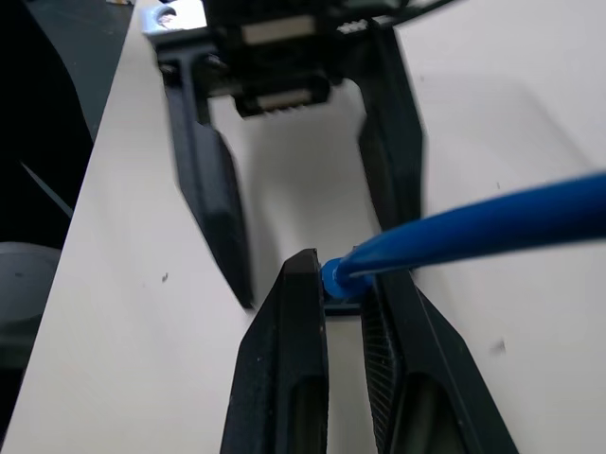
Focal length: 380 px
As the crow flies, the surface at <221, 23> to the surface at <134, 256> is 3.7 in.
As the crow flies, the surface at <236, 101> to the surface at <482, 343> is 4.7 in.
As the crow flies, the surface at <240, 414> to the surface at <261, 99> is 4.2 in.
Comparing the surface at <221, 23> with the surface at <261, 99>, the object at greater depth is the surface at <261, 99>.
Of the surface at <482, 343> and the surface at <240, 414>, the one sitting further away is the surface at <482, 343>.
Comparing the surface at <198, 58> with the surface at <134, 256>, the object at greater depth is the surface at <134, 256>.
